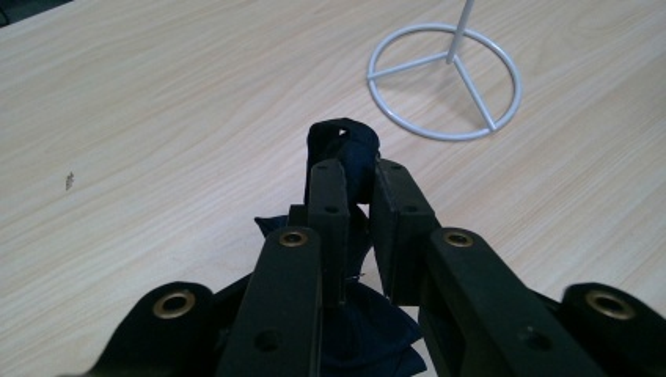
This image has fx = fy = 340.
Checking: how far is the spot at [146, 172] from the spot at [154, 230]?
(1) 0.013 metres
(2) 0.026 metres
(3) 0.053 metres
3
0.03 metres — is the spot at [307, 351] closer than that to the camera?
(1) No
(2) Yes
1
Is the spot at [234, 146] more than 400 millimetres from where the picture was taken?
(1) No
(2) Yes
1
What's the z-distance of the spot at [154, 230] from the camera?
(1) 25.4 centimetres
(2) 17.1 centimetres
1
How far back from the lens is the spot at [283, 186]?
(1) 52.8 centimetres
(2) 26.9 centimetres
2
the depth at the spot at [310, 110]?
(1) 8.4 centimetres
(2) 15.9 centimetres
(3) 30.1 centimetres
3
